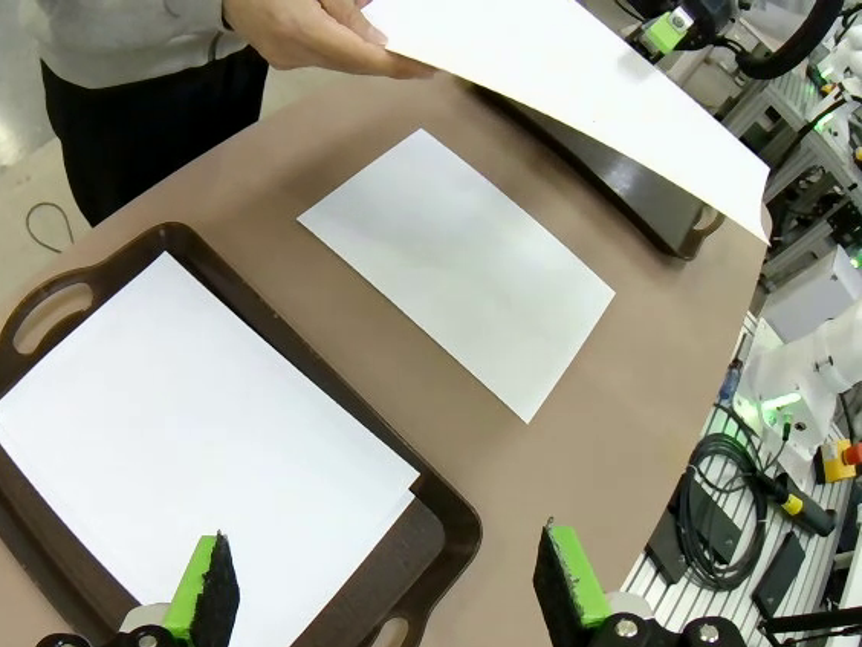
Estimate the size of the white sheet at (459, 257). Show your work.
True size ≈ 29.4 cm
Opposite edges: (362, 171), (572, 358)
Apparent size = sqrt((572 - 362)^2 + (358 - 171)^2) = 281 px
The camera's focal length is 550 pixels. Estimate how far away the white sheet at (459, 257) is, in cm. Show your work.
Distance from the camera = focal length * true size / apparent size = 550 * 29.4 / 281 = 57.5 cm
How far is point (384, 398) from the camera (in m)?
0.477
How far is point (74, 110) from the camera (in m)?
0.560
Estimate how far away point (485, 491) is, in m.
0.468
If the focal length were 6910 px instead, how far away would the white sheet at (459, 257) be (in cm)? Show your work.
Distance from the camera = focal length * true size / apparent size = 6910 * 29.4 / 281 = 723.0 cm
